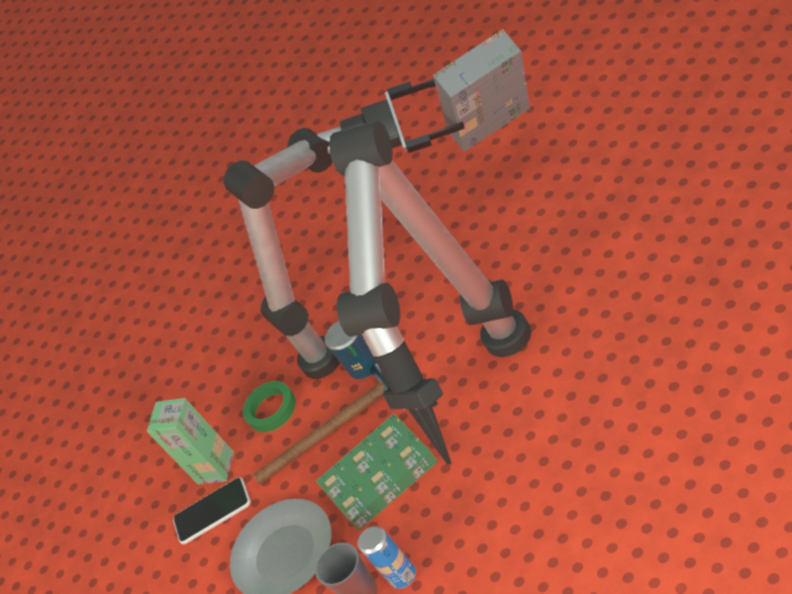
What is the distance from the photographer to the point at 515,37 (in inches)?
139.27

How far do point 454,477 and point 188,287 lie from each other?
37.12 inches

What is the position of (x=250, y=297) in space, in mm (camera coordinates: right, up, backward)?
(-315, -1, -3370)

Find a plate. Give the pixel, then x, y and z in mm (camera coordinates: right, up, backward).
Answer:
(280, 547), at (-215, -468, -2888)

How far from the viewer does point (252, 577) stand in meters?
2.866

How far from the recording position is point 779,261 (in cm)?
280.9

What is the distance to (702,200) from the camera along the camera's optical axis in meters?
2.982

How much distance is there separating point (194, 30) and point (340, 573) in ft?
6.226

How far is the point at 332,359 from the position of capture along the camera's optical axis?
310.2cm

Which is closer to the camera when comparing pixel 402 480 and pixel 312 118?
pixel 402 480

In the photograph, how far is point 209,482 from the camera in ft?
10.088

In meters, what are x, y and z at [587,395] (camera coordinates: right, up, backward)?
(0.347, -0.178, -2.807)

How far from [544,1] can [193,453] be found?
1357 mm

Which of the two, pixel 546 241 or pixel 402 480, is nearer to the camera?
pixel 402 480

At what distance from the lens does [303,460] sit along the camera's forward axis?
3.006m

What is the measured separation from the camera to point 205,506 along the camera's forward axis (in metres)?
3.030

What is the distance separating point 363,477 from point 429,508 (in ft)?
0.471
